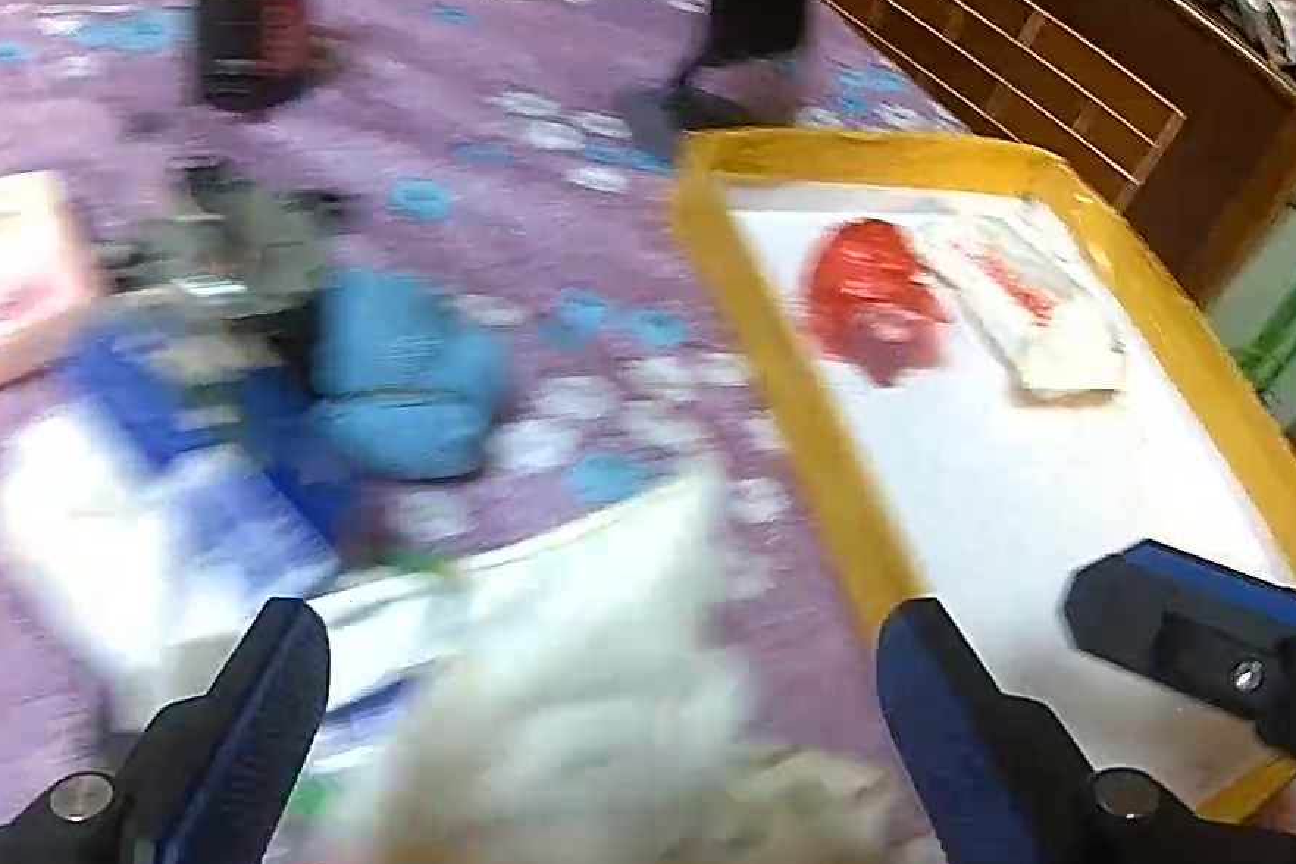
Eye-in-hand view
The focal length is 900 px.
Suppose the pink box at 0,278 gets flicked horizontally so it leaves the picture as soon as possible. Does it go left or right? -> Left.
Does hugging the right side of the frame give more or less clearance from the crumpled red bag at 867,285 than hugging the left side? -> Less.
